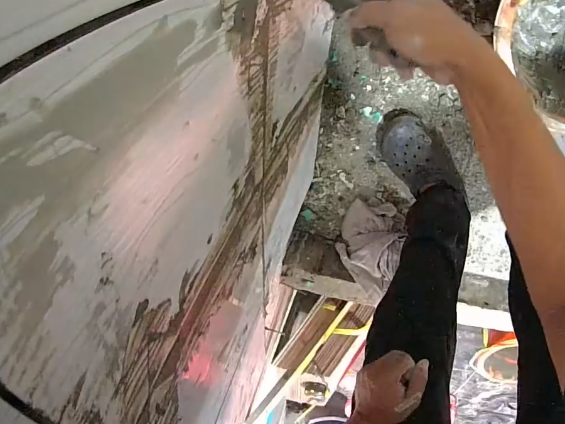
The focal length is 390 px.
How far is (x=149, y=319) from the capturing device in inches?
10.19

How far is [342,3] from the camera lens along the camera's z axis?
298 millimetres

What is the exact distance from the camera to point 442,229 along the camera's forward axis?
2.176ft

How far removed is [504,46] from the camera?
0.402 meters

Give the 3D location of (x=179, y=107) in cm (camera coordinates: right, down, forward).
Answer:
(-6.8, -6.7, 24.1)

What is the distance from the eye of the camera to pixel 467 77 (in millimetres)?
248

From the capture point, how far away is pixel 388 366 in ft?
1.423

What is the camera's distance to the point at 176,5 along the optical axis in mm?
195

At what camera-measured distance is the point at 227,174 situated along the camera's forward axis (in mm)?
358

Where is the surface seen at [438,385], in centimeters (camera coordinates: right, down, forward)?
(21.7, 25.5, 48.7)

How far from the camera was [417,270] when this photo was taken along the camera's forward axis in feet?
2.068

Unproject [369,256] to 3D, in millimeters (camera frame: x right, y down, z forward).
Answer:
(197, 102, 862)
